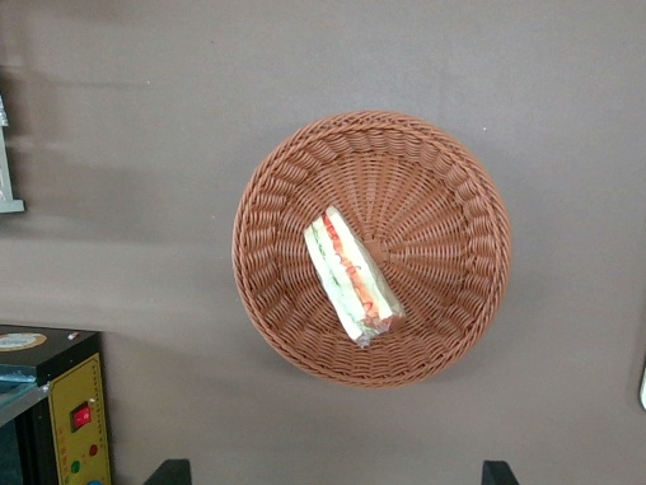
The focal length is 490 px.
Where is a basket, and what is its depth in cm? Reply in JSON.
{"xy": [450, 213], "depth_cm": 54.9}
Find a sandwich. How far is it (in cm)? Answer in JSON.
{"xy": [354, 278], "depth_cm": 48.8}
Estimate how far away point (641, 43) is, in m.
0.510
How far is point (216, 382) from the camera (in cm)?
62.4
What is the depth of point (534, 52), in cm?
51.5
